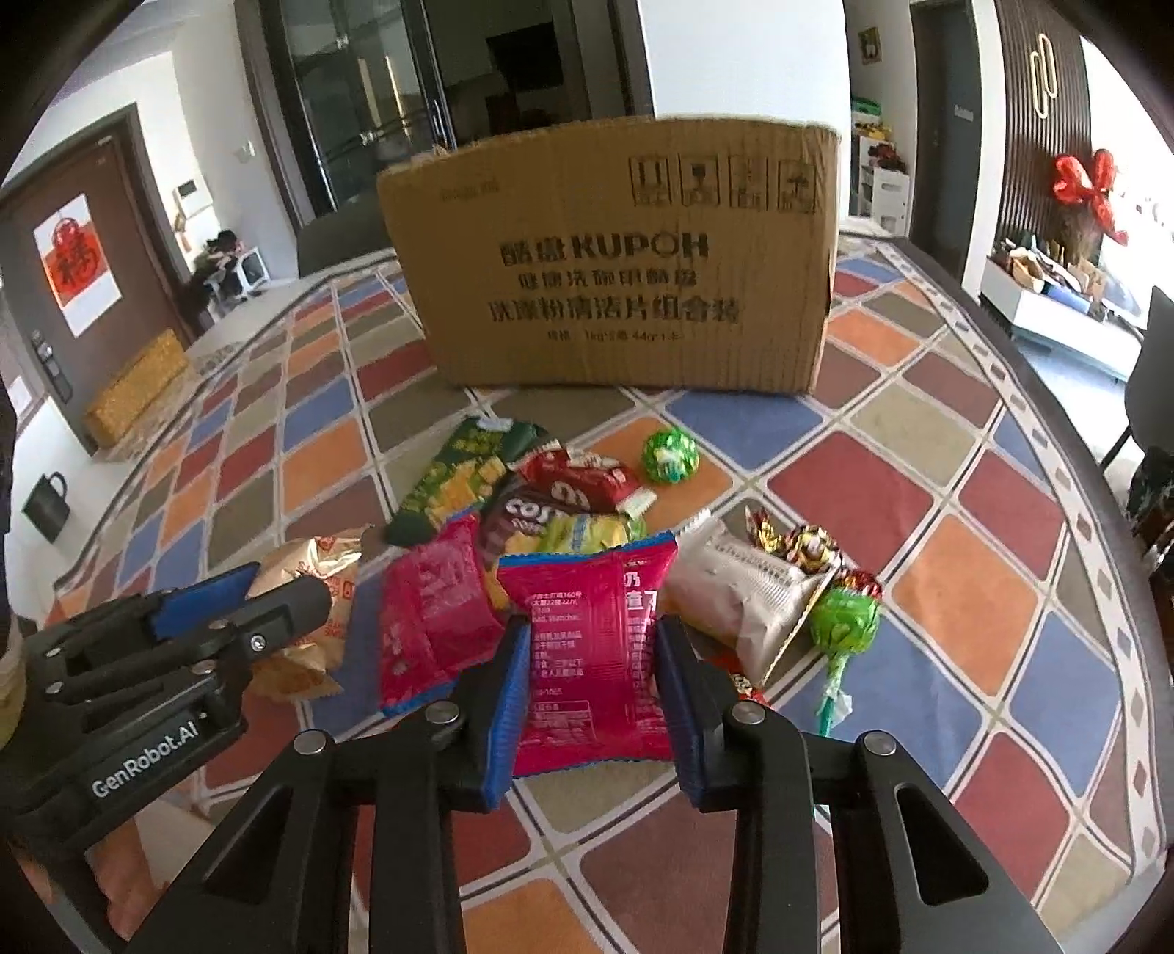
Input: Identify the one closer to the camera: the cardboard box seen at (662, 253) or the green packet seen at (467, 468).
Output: the cardboard box
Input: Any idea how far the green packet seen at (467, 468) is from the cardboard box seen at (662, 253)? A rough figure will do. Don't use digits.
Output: fourteen centimetres
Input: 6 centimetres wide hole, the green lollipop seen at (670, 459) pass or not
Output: yes
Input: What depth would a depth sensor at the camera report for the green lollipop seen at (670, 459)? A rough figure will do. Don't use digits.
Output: nineteen centimetres
